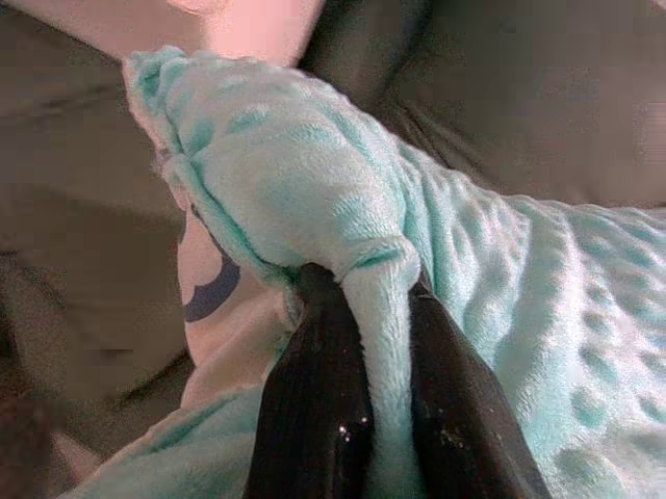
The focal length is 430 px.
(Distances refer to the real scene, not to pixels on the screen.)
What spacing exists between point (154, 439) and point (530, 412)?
8.1 cm

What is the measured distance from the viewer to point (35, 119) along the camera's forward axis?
1.268 ft

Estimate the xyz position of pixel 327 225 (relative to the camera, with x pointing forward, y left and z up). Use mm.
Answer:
(86, 2, 5)

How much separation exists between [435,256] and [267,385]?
0.225 feet

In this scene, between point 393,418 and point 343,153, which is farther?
point 343,153

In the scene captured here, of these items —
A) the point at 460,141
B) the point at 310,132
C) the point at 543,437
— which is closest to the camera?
the point at 543,437

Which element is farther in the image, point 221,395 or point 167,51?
point 167,51

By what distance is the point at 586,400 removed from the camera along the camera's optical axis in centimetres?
10.3

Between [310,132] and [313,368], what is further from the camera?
[310,132]

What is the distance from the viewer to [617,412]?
0.10 meters

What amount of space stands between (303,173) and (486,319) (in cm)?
6.2

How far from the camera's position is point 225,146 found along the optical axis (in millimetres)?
116

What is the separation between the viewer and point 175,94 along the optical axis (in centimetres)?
15.0

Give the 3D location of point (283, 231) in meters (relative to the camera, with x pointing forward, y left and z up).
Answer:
(0.096, 0.012, 0.004)

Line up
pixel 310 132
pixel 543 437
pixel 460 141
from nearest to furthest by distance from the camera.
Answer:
pixel 543 437 → pixel 310 132 → pixel 460 141

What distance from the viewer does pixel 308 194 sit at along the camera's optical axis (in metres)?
0.09

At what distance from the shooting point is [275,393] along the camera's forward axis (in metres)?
0.06

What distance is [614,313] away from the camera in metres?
0.14

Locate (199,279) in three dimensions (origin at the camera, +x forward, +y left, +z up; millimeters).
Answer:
(148, 49, -11)

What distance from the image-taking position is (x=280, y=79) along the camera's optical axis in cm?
14.7

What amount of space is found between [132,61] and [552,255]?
0.585 ft

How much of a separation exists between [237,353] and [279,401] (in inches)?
2.28
